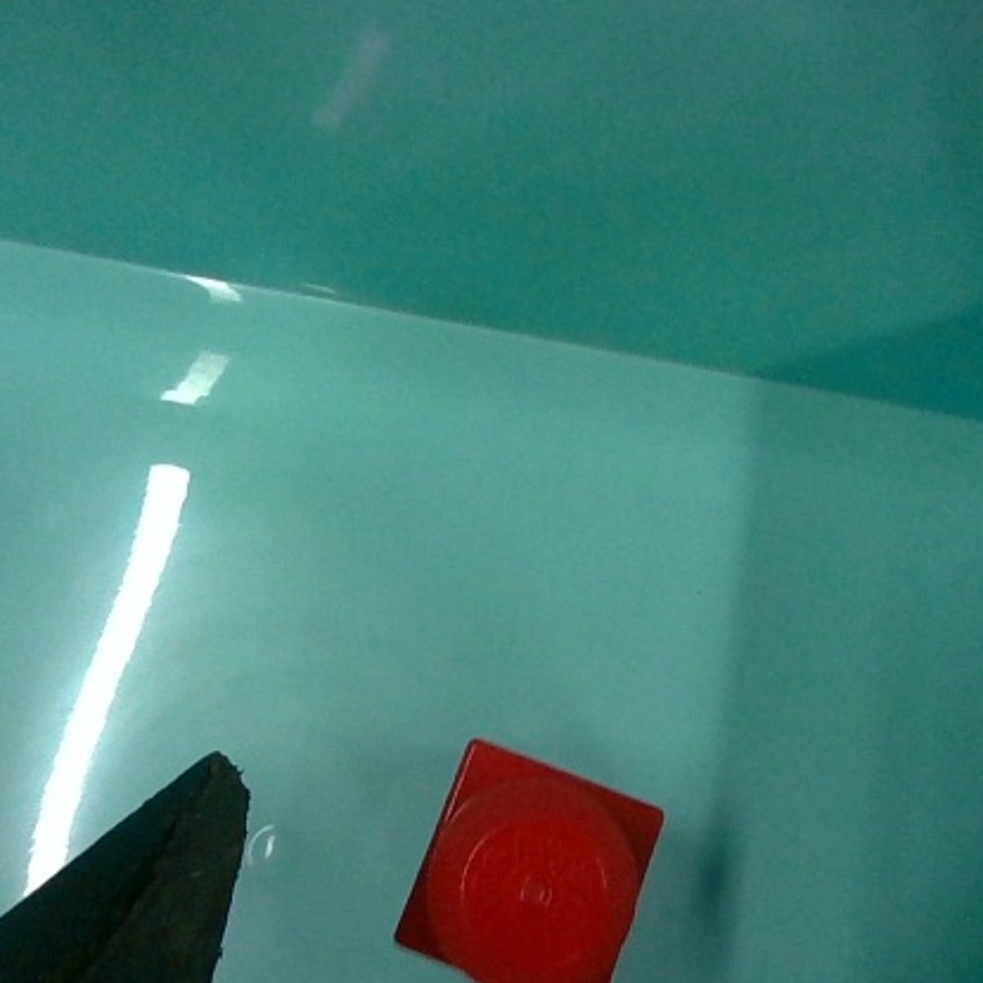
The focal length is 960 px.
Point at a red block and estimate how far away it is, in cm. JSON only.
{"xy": [531, 875], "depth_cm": 11.9}
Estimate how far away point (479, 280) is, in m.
0.175
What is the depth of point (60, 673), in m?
0.178
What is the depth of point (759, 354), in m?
0.182
